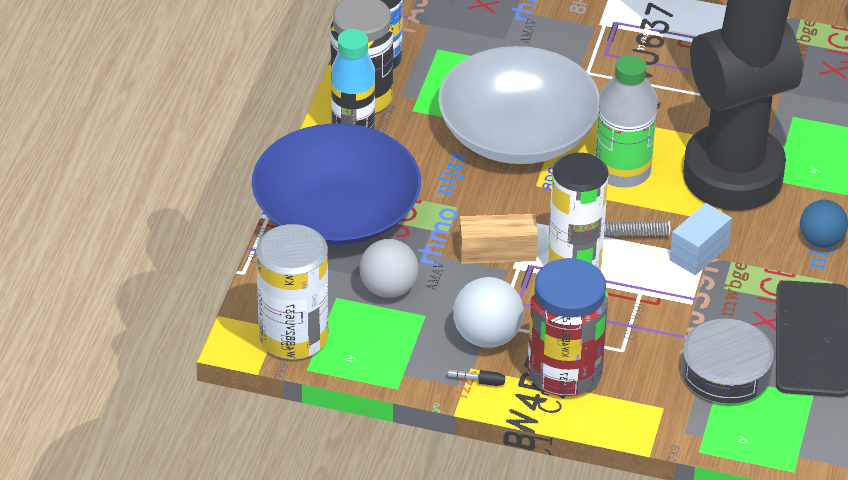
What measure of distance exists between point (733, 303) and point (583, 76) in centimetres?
31.6

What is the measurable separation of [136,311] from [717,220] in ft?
4.39

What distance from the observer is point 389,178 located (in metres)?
3.17

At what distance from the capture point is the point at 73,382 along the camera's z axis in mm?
4159

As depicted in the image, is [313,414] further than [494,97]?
Yes

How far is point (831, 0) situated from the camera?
3.40 m

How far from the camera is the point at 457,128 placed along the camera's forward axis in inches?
126.78

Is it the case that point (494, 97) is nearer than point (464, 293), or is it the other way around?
point (464, 293)

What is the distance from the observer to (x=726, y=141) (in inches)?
123.19

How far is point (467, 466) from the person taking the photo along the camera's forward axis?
4.07 meters

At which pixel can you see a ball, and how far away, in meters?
[488, 312], 2.982 meters

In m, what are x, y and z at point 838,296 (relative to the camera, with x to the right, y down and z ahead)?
(0.400, 0.054, 3.072)

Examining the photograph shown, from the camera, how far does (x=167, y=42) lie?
4640 mm

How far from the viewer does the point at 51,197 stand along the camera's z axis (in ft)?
14.45

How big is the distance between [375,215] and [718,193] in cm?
34.0

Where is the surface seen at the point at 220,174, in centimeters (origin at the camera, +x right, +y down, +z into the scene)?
(-28.4, -9.1, 444.3)

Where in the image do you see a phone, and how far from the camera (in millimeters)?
(812, 338), 3032 millimeters

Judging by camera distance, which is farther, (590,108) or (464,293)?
(590,108)
